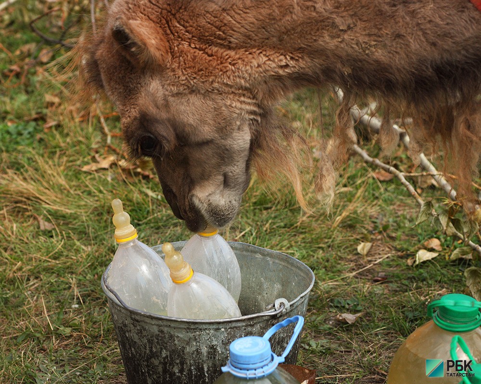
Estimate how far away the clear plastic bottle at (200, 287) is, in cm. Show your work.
Endpoints: (167, 312), (240, 312)
Real size ≈ 28.1 cm
Size in pixels = 240 - 167 = 73 px
Focal length ≈ 600 px
Depth = focal length * real size / size in pixels = 600 * 28.1 / 73 = 231.0 cm
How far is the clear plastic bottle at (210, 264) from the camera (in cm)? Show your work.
Endpoints: (186, 241), (238, 300)
Real size ≈ 34.9 cm
Size in pixels = sqrt((238 - 186)^2 + (300 - 241)^2) = 79 px
Depth = focal length * real size / size in pixels = 600 * 34.9 / 79 = 265.1 cm
